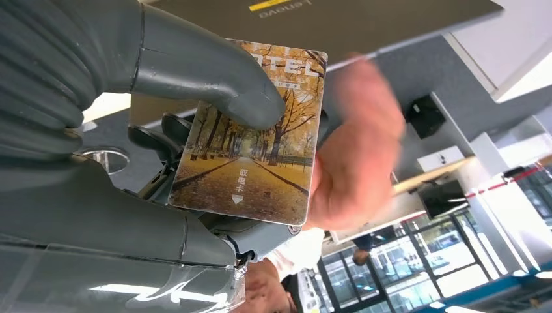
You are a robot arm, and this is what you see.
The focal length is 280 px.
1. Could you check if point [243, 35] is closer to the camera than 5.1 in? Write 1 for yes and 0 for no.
0
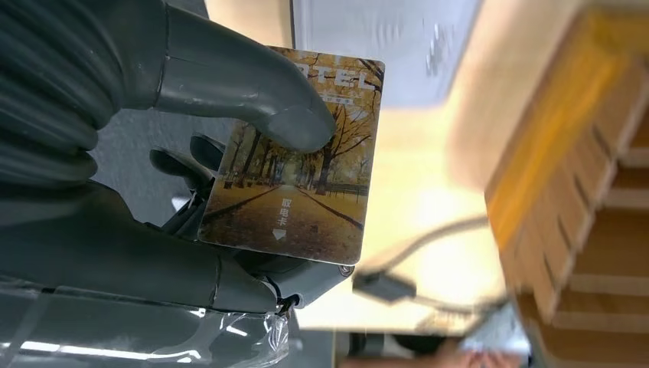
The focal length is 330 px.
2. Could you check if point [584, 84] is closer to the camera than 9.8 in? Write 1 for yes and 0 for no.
1
